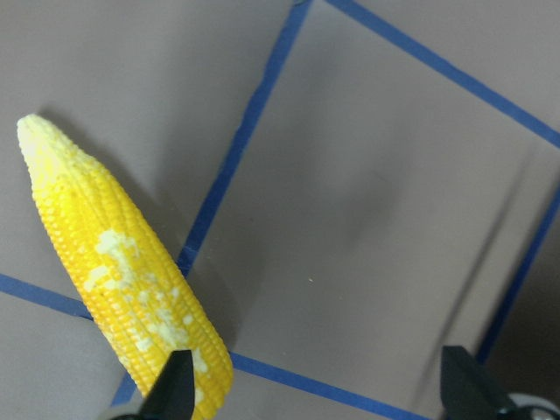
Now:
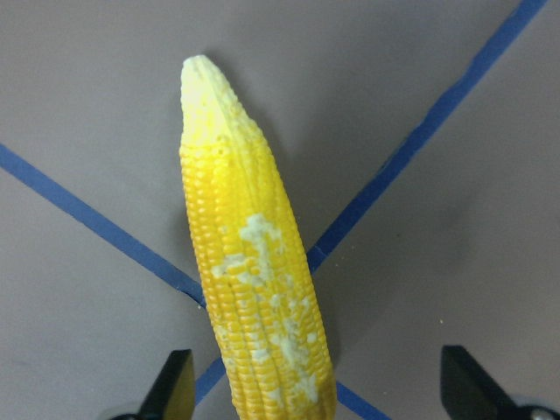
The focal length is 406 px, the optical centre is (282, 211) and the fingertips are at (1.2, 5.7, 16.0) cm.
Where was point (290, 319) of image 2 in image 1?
[161, 308]
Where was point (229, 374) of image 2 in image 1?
[128, 370]
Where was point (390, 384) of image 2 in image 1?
[286, 344]
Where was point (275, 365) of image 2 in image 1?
[159, 349]
